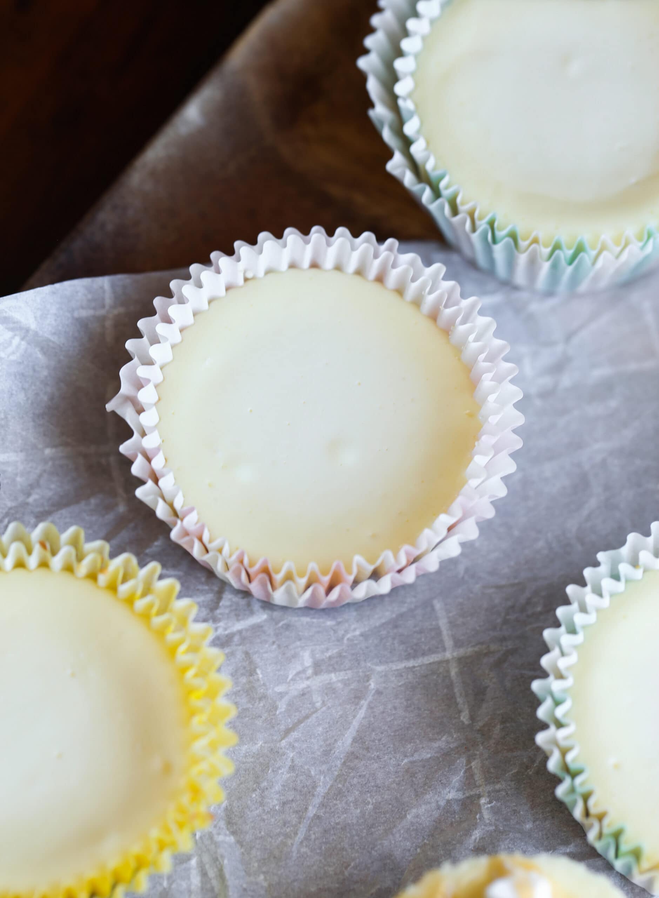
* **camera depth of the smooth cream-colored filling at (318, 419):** 26.0 cm
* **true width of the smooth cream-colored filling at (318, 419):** 5.6 cm
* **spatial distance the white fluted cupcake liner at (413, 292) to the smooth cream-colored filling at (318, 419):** 3.0 cm
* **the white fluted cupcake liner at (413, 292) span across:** 7.0 cm
